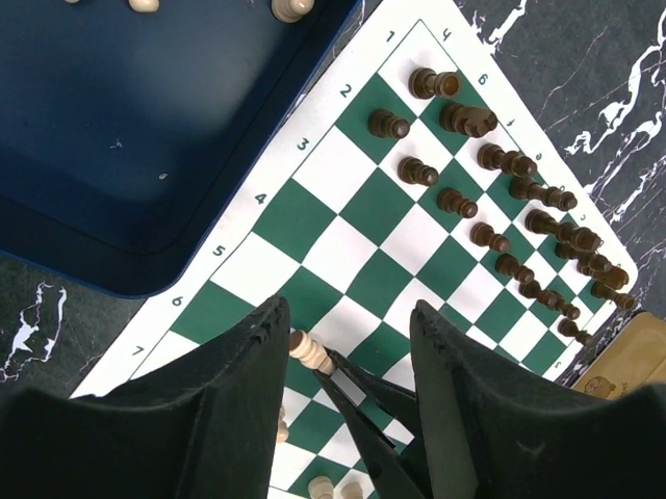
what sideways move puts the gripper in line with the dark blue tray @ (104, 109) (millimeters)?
left 112 mm
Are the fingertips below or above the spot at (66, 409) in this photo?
above
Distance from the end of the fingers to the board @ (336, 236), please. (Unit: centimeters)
about 12.6 cm
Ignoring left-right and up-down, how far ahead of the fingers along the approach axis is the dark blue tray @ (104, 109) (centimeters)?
about 9.8 cm
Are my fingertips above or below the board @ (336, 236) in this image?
below
